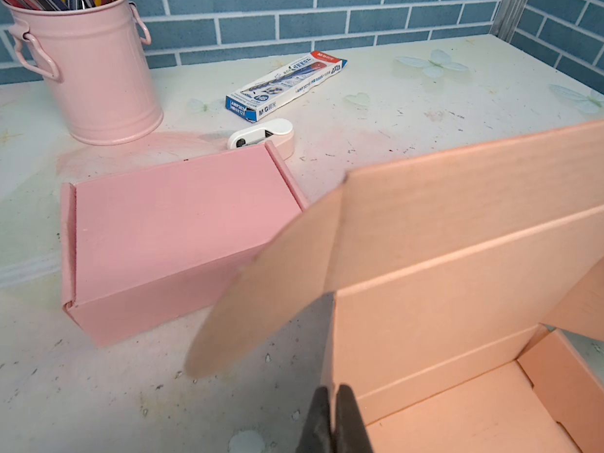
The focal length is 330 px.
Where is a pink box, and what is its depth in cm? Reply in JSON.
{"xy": [162, 229], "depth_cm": 22.0}
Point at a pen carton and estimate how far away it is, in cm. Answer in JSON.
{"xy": [279, 87], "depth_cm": 42.3}
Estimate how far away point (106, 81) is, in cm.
30.6
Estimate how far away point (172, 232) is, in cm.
21.9
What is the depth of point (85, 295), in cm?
18.5
